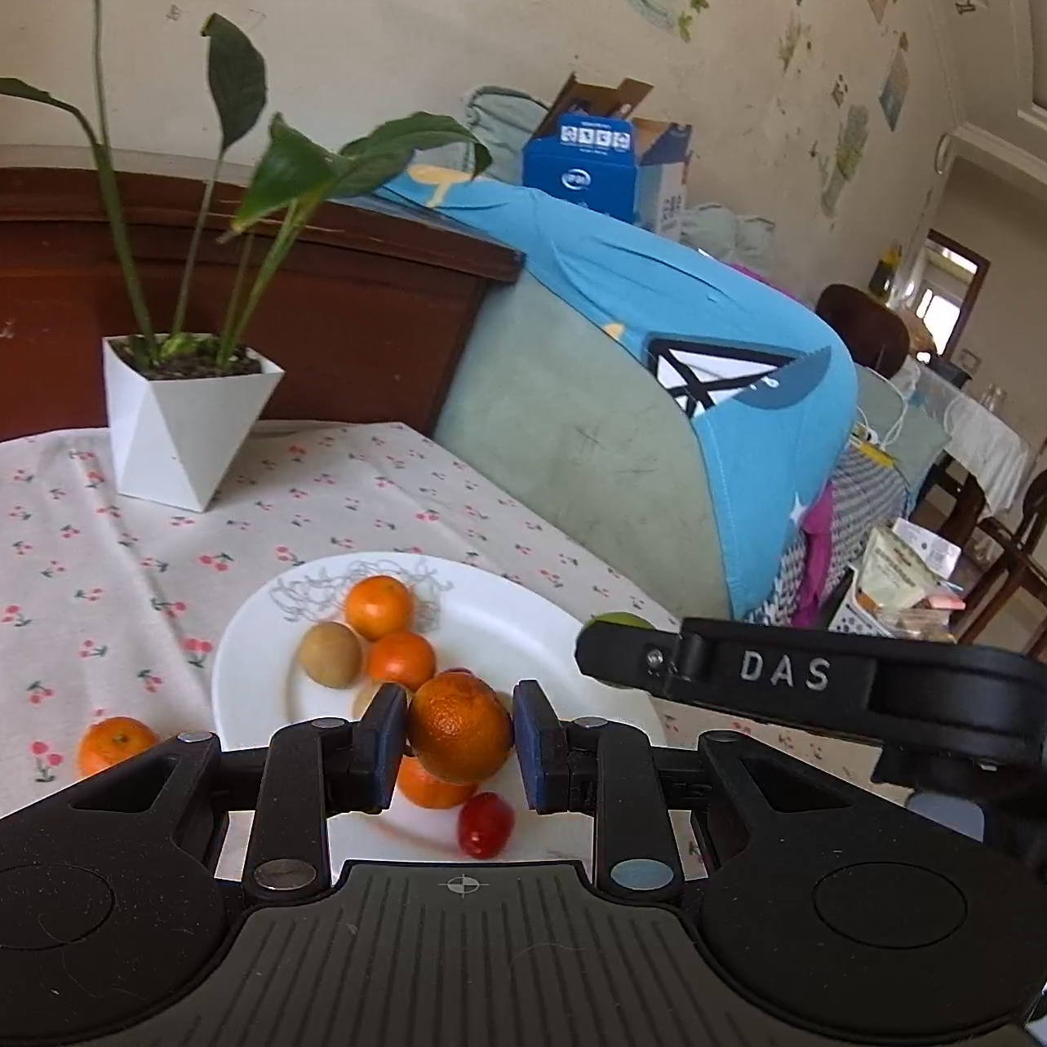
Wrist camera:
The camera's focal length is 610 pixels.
> If y counts upward from the bottom of the image, does max(y of the brown kiwi at pixel (330,654), y of the red tomato at pixel (486,823)) equal the y of the brown kiwi at pixel (330,654)?
yes
> Sliding the red tomato at pixel (486,823) straight sideways in the image until it meets the plant at pixel (191,428), which direction would it travel: right or left?
left
> Would the red tomato at pixel (486,823) take up more of the picture if it were relocated to the plant at pixel (191,428)'s position?
no
> With a dark bar growing down from the image's top, would the plant at pixel (191,428) stay uncovered longer than the brown kiwi at pixel (330,654)?
no
> If the picture loses rows of pixels from its bottom, does the plant at pixel (191,428) outlast the red tomato at pixel (486,823)?
yes
